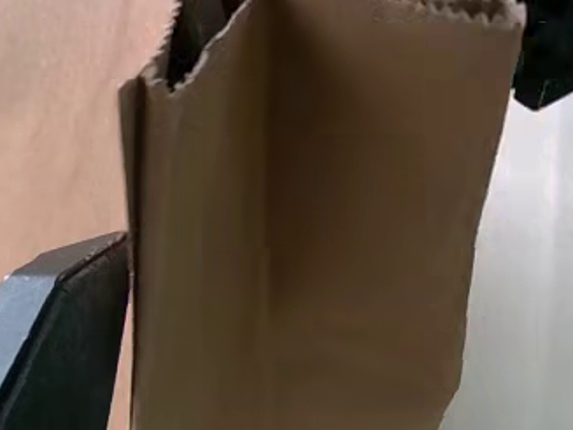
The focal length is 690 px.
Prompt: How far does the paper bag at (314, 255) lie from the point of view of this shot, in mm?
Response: The paper bag at (314, 255) sits about 116 millimeters away.

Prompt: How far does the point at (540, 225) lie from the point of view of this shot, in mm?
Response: The point at (540, 225) sits about 314 millimeters away.

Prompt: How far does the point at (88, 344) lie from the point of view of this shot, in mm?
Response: The point at (88, 344) sits about 82 millimeters away.

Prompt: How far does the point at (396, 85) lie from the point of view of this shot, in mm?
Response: The point at (396, 85) sits about 102 millimeters away.

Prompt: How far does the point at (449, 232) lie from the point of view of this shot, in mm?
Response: The point at (449, 232) sits about 109 millimeters away.

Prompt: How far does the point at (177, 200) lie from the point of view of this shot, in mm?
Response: The point at (177, 200) sits about 85 millimeters away.

